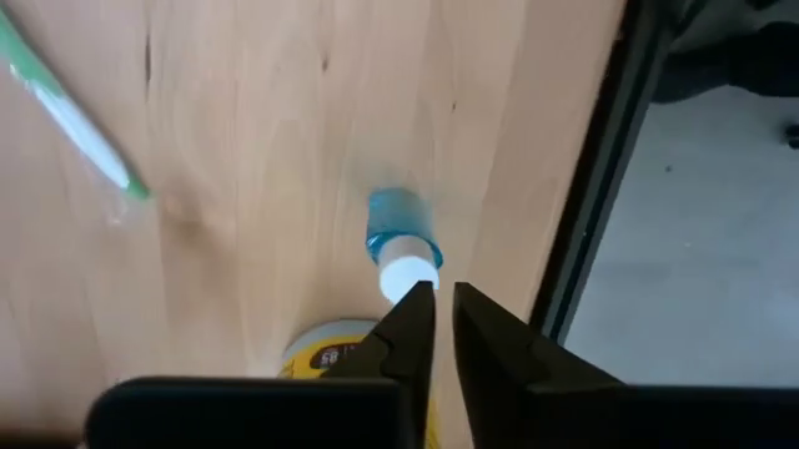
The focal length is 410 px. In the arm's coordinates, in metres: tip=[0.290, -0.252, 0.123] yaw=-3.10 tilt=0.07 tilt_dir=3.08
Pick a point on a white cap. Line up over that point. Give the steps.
White cap: at (406, 262)
Going straight down, the gripper lands at: (416, 220)
Offset right in the image: about -0.006 m
Offset up in the image: about -0.008 m
Image right, in the arm's axes = (cos(yaw), sin(yaw)) = (cos(-3.10), sin(-3.10)) = (-0.999, -0.042)
Image up, in the arm's axes = (-sin(yaw), cos(yaw)) = (0.042, -0.999)
Move = offset right * image right + offset up * image up = -0.006 * (-0.999, -0.042) + (-0.008) * (0.042, -0.999) = (0.006, 0.008) m
Goal = tip + move = (0.290, -0.252) + (0.006, 0.008) = (0.296, -0.244) m
Distance to move = sqrt(0.006^2 + 0.008^2) = 0.010 m
Lined up before moving (within 0.02 m)? 0.010 < 0.02, so yes
